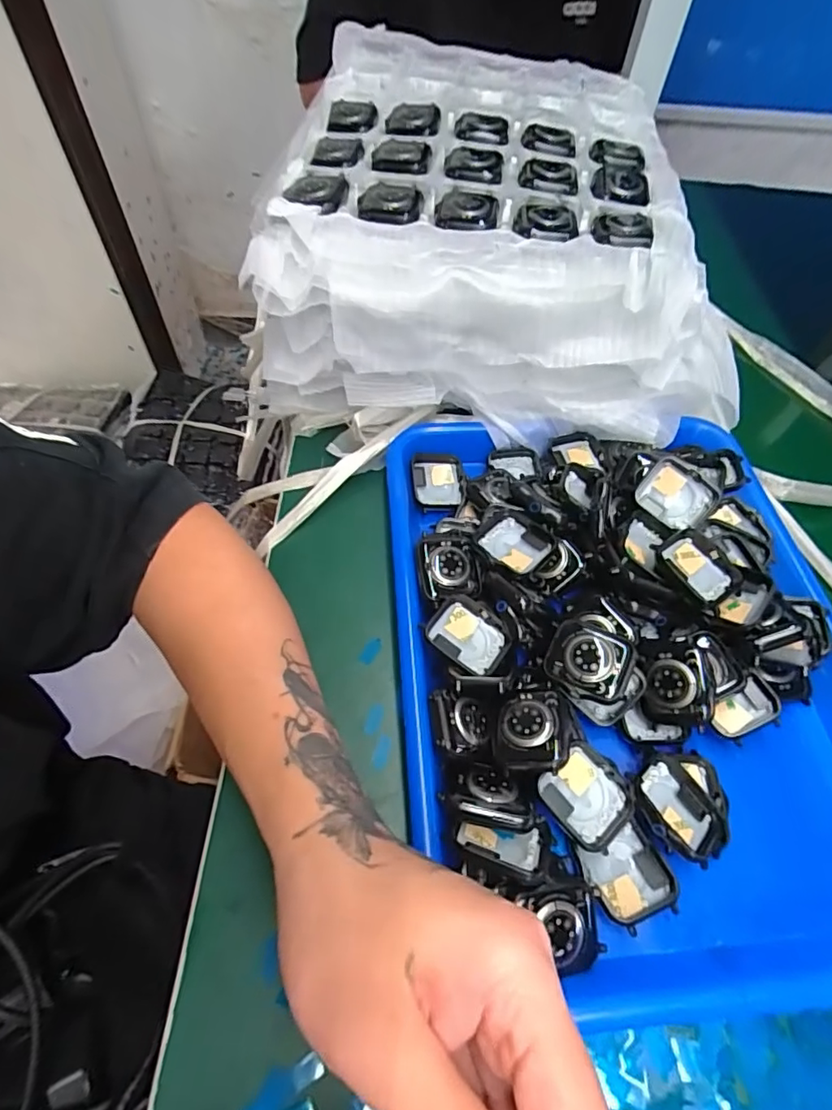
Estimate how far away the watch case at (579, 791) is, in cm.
27.1
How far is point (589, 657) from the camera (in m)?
0.285
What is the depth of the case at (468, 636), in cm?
29.8
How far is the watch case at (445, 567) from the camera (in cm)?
32.1
